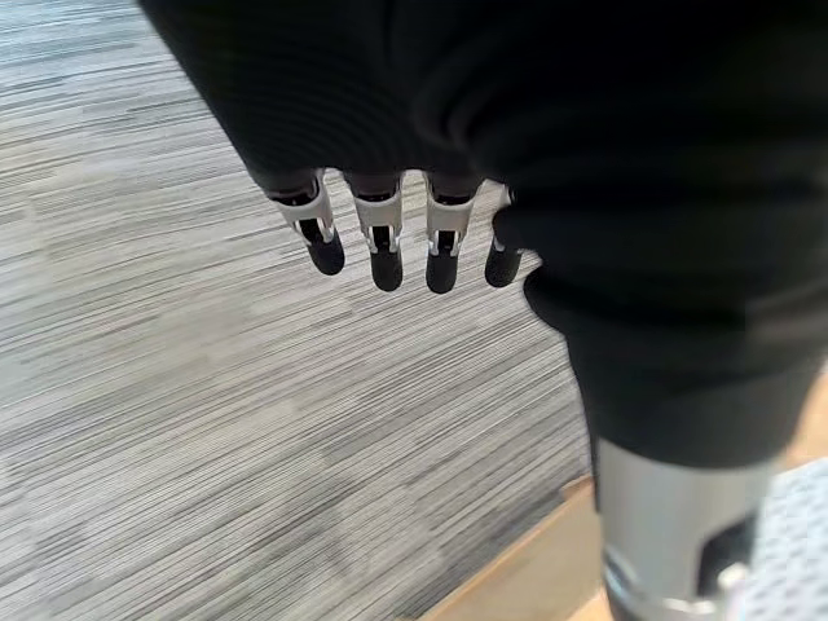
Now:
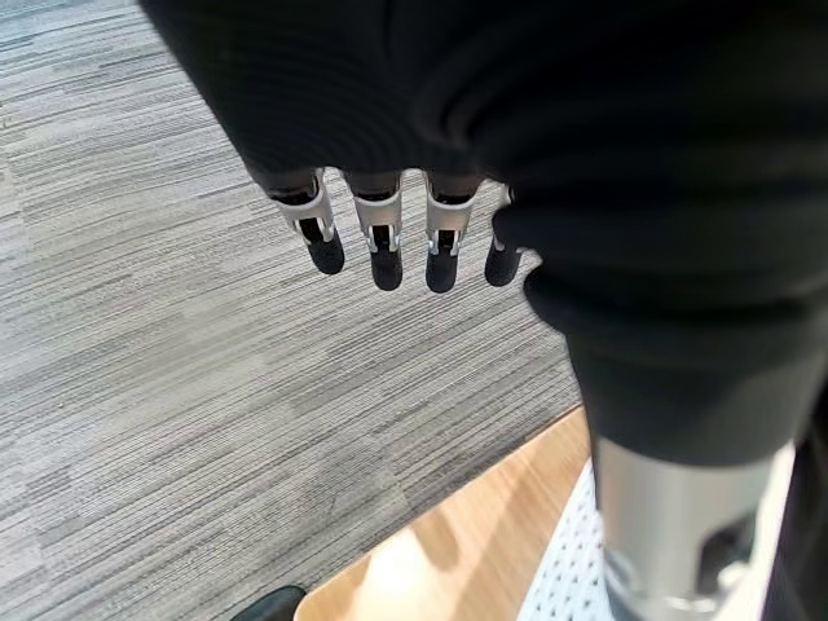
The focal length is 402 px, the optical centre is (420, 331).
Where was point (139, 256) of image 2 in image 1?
[167, 298]
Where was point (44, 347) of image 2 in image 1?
[63, 391]
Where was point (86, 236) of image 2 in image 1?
[111, 275]
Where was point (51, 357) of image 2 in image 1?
[70, 402]
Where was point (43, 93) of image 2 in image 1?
[71, 133]
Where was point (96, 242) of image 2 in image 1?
[122, 282]
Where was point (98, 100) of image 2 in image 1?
[127, 142]
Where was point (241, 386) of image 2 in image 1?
[269, 433]
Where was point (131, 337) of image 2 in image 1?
[156, 380]
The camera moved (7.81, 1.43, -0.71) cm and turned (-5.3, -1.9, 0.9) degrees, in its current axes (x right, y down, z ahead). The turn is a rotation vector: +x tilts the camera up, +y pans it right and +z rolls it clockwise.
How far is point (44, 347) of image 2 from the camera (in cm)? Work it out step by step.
Match in image 1: (63, 391)
Lens distortion: small
Corrected for the turn = (63, 391) rotated by (5.3, 1.9, -0.9) degrees = (90, 358)
Shift in x = 90 - 44 = 46 px
Pixels from centre = 90 - 420 = -330 px
Depth = (focal length × move right - pixels from centre × move ahead) / shift = (402 × 7.81 - (-330) × (-0.71)) / 46 = (3139.62 - 234.3) / 46 = 2905.32 / 46 = 63.2 cm
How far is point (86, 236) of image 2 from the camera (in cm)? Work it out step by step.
Match in image 1: (111, 275)
Lens distortion: small
Corrected for the turn = (111, 275) rotated by (5.3, 1.9, -0.9) degrees = (126, 243)
Shift in x = 126 - 86 = 40 px
Pixels from centre = 126 - 420 = -294 px
Depth = (focal length × move right - pixels from centre × move ahead) / shift = (402 × 7.81 - (-294) × (-0.71)) / 40 = (3139.62 - 208.74) / 40 = 2930.88 / 40 = 73.3 cm
